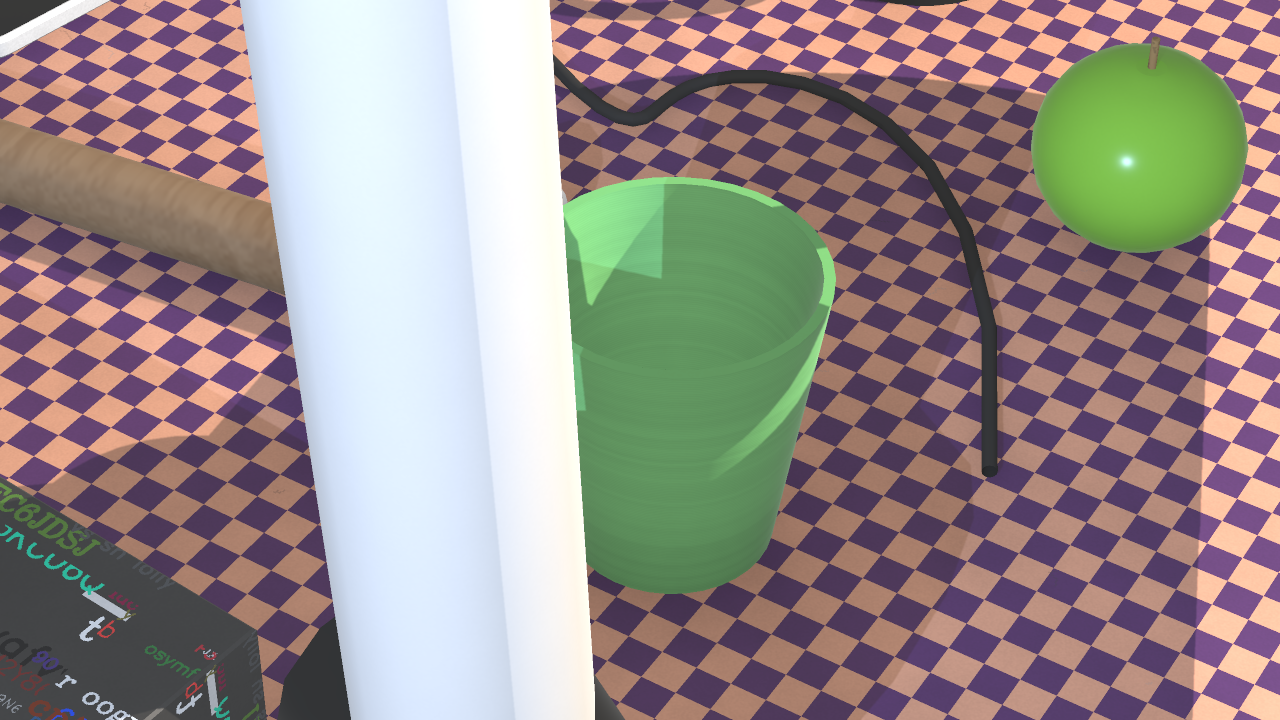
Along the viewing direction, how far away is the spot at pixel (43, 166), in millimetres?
860 mm.

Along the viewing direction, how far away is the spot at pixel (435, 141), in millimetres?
444 mm.

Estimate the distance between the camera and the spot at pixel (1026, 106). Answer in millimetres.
930 mm.

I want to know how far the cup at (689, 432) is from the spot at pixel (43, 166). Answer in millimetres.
258 mm.

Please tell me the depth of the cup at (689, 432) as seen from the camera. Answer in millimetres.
708 mm.

